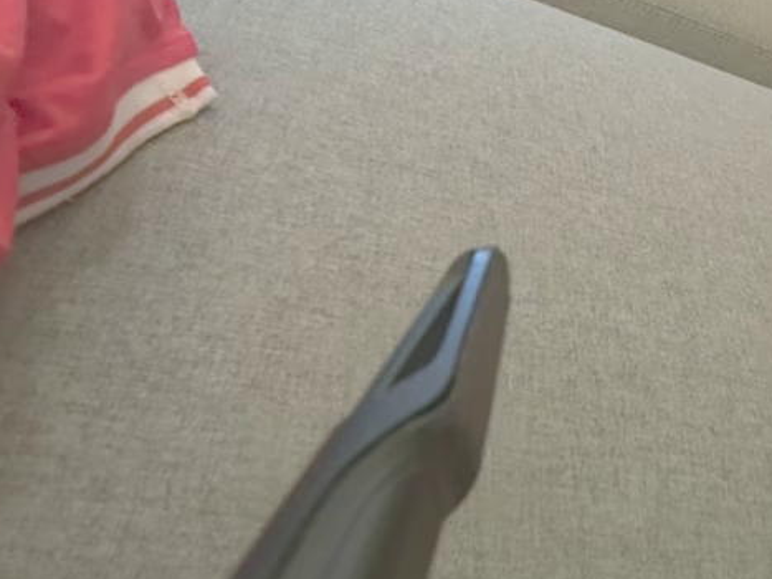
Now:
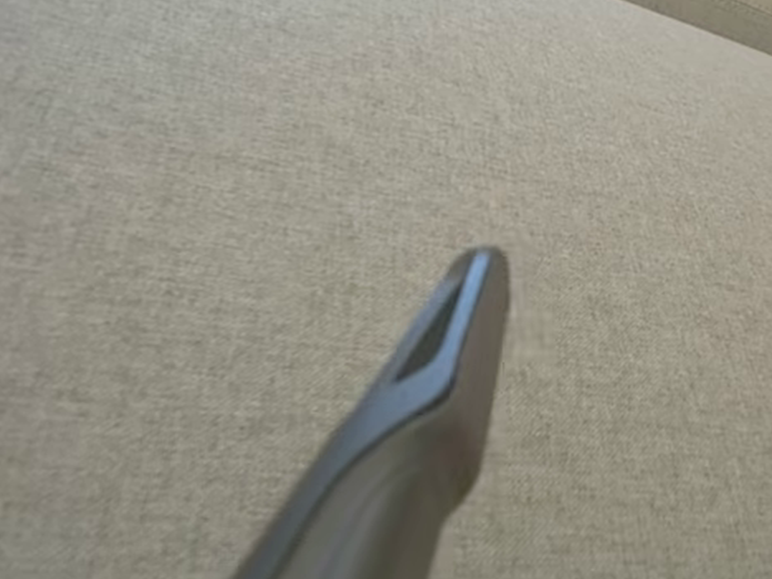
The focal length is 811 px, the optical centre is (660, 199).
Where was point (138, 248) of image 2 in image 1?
[353, 223]
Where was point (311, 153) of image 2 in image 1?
[462, 166]
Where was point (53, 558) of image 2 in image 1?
[317, 409]
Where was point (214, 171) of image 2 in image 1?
[397, 175]
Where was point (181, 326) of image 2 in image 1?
[385, 276]
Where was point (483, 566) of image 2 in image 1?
[591, 452]
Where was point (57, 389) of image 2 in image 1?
[311, 308]
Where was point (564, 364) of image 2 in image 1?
[648, 327]
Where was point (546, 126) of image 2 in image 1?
[632, 156]
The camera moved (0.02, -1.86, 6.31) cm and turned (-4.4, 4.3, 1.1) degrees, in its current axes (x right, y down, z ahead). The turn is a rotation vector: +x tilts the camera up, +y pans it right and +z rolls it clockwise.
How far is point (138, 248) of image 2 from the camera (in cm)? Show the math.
Same point in image 1: (353, 223)
Lens distortion: too large to triangulate
Depth ≈ 16.2 cm
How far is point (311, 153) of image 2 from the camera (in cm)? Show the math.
Same point in image 1: (462, 166)
Lens distortion: small
Corrected for the turn = (462, 166) rotated by (4.4, -4.3, -1.1) degrees = (394, 106)
Parallax in x = 394 - 311 = 83 px
Pixels from centre = 394 - 660 = -266 px
Depth = (focal length · move right - pixels from centre · move ahead) / parallax = (811 · 0.02 - (-266) · 6.31) / 83 = (16.22 - (-1678.46)) / 83 = 1694.68 / 83 = 20.4 cm
